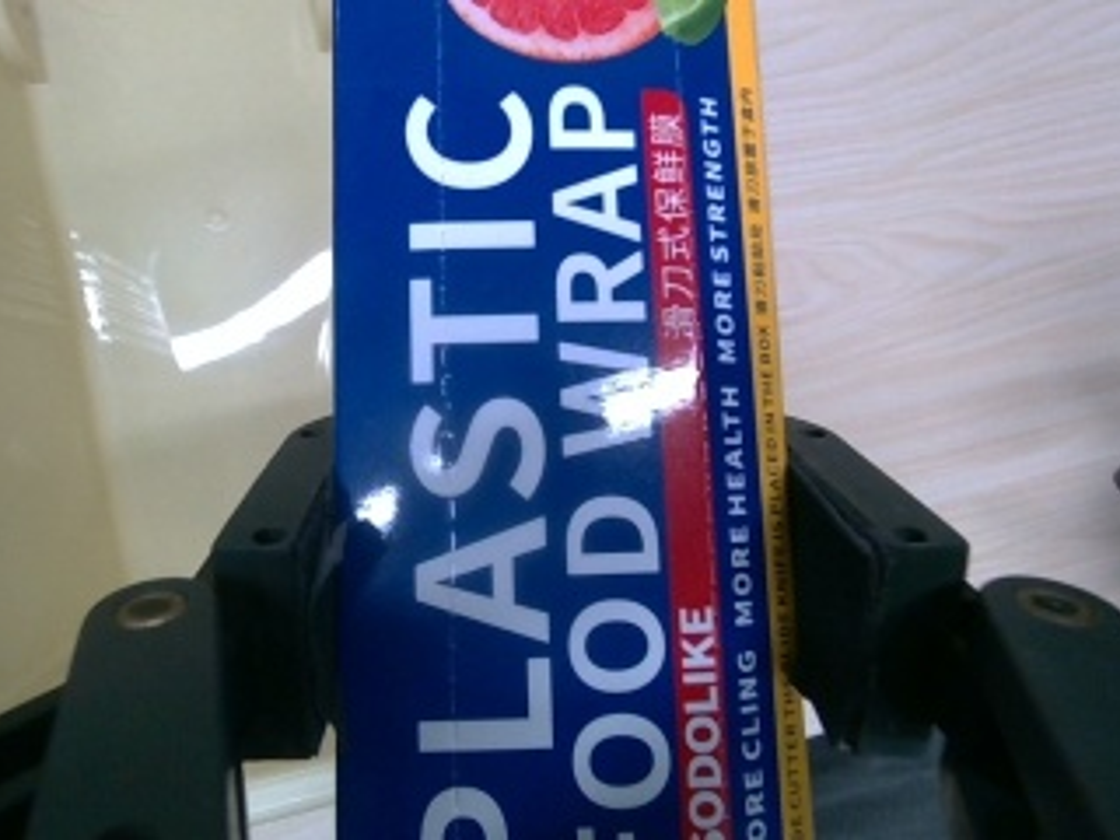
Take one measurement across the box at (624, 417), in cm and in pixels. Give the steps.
True size ≈ 5.1 cm
Endpoints: (337, 421), (781, 416)
Size in pixels = √((781 − 337)² + (421 − 416)²) = 444 px
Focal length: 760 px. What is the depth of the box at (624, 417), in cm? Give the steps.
Distance from the camera = focal length × true size ÷ size in pixels = 760 × 5.1 ÷ 444 = 8.7 cm
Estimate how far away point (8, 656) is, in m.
0.23
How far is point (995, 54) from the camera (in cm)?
42.5
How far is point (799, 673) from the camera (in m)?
0.09
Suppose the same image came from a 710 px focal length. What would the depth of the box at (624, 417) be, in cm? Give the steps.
Distance from the camera = focal length × true size ÷ size in pixels = 710 × 5.1 ÷ 444 = 8.2 cm
